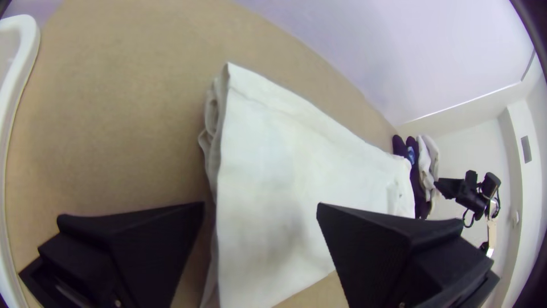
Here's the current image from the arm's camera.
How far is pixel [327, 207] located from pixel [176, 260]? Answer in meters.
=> 0.079 m
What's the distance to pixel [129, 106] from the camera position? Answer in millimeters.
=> 105 mm
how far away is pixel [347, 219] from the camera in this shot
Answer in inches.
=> 3.0 in
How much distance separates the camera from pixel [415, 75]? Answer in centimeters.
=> 54.2 cm
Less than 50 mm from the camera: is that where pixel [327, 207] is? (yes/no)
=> no
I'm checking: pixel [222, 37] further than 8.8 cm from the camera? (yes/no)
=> yes
